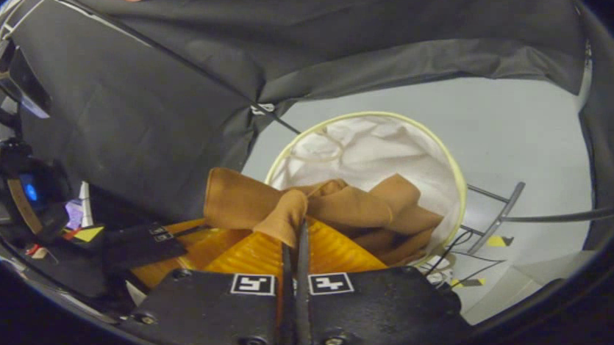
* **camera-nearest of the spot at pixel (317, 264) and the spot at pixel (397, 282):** The spot at pixel (397, 282)
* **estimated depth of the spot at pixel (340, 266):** 0.09 m
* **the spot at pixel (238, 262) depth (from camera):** 0.09 m
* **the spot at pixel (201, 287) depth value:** 0.06 m
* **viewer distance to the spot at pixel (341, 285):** 0.07 m
